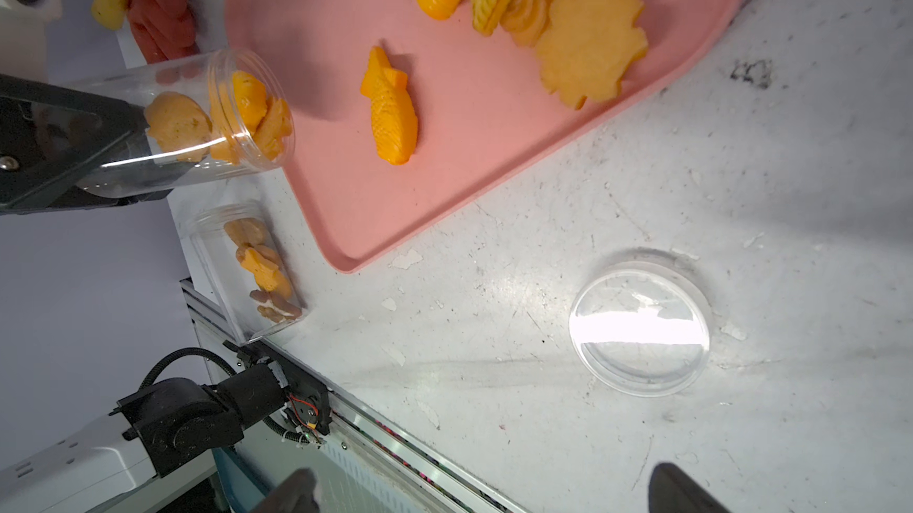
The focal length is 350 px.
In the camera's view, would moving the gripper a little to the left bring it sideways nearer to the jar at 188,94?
Yes
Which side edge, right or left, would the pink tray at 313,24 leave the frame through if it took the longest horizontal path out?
Right
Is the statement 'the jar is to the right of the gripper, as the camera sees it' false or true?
False
